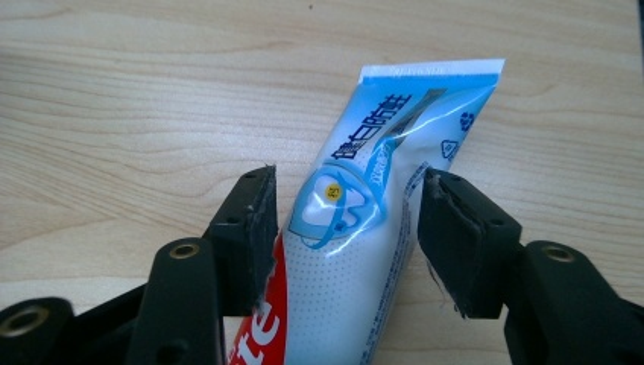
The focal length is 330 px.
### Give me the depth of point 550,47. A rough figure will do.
Approx. 15cm.

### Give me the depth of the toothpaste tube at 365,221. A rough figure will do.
Approx. 10cm.

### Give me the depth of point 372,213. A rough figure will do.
Approx. 10cm.

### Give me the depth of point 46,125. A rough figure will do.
Approx. 15cm.

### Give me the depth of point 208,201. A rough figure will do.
Approx. 13cm.

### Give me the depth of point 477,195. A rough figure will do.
Approx. 8cm.

